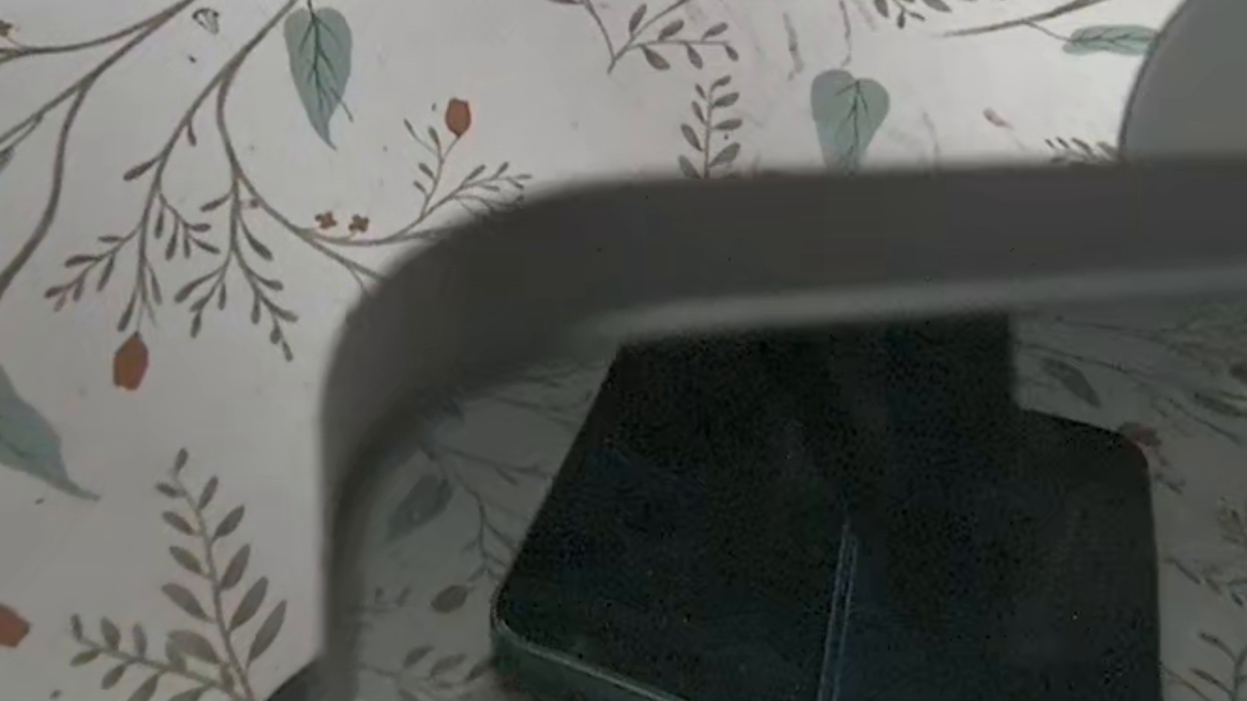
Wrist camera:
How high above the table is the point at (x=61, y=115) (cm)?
0.0 centimetres
